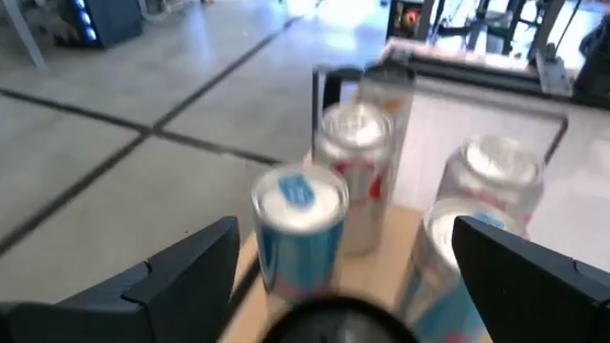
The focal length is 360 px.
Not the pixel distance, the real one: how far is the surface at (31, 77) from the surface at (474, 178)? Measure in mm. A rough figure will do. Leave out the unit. 2832
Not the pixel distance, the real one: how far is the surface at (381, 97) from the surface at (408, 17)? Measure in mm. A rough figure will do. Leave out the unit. 2244
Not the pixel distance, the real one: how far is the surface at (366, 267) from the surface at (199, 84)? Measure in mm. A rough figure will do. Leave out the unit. 2243
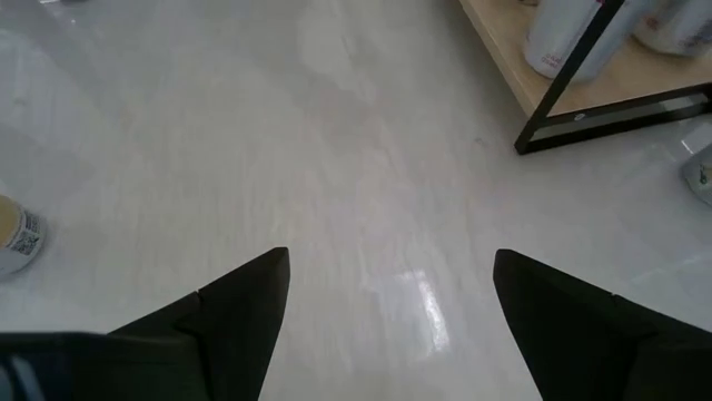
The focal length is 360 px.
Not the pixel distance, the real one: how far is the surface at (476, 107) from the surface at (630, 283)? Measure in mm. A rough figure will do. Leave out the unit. 188
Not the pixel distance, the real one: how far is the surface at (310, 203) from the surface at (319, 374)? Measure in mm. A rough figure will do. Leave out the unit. 126
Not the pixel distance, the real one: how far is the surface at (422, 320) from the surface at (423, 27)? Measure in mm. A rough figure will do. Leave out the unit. 305
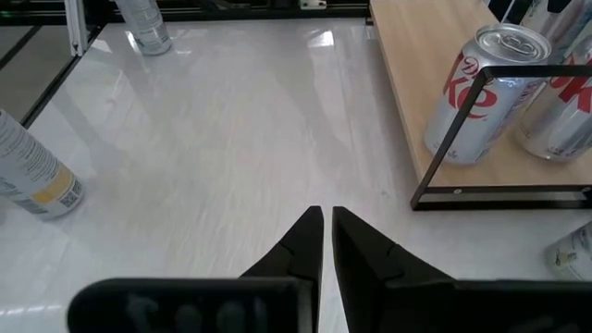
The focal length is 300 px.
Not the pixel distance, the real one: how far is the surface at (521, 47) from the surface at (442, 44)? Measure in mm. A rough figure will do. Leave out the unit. 246
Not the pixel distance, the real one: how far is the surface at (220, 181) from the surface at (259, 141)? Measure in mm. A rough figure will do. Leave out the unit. 78
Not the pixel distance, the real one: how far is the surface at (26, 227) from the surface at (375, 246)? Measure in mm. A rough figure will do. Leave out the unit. 421
